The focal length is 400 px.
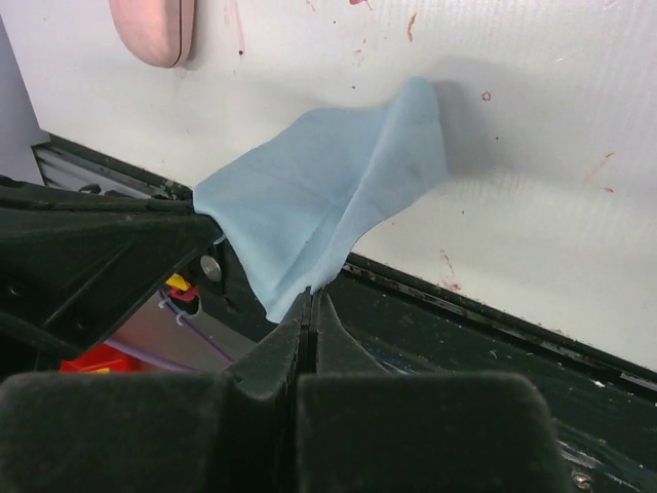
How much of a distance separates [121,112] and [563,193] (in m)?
0.391

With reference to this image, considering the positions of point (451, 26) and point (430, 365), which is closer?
point (451, 26)

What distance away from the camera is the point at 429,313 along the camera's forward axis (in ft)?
0.896

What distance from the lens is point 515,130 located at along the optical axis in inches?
7.58

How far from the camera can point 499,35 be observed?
0.590 ft

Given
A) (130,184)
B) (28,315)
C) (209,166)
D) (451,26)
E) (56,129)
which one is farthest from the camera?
(56,129)

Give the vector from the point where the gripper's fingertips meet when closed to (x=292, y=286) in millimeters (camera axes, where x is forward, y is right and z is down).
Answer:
(10, -9, -5)

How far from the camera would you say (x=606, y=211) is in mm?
184

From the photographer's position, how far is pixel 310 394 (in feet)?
0.110

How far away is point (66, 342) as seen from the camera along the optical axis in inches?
6.63

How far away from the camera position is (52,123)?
0.499 meters

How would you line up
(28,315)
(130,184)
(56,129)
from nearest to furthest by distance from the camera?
(28,315) < (130,184) < (56,129)

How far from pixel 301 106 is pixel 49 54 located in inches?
13.82

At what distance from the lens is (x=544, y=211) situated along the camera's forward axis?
0.200m

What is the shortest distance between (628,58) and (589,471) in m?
0.236

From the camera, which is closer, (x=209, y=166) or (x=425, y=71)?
(x=425, y=71)

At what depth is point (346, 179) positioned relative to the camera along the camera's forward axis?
201 millimetres

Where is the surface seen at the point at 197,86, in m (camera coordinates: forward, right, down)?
(0.312, -0.104, -0.126)

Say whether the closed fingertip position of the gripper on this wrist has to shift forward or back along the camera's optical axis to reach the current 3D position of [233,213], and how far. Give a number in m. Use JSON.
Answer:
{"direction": "forward", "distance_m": 0.029}

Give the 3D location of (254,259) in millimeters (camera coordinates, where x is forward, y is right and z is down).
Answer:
(170, -33, 4)

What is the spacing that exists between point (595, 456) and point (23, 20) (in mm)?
648

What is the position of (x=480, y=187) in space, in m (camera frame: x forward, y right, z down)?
(0.215, 0.080, -0.033)

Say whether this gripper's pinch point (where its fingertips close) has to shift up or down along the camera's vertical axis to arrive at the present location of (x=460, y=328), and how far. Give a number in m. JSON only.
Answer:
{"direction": "down", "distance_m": 0.032}

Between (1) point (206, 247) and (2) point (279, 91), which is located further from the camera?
(2) point (279, 91)

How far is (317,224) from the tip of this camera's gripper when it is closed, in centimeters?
4.3

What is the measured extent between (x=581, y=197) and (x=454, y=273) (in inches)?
3.25

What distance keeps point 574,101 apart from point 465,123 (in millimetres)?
49
